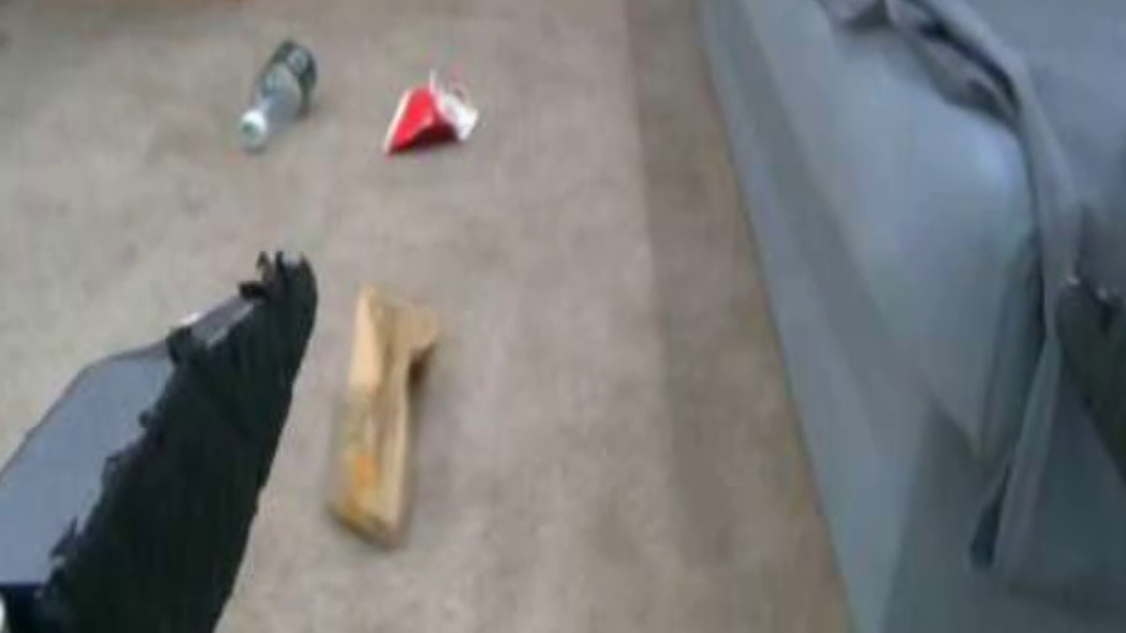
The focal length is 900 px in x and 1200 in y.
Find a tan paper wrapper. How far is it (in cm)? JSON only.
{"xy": [379, 435], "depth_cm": 65.2}
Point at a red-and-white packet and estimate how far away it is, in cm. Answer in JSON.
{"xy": [428, 116], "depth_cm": 115.6}
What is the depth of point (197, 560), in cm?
8.1
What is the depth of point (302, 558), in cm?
63.4
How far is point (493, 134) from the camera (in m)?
1.194
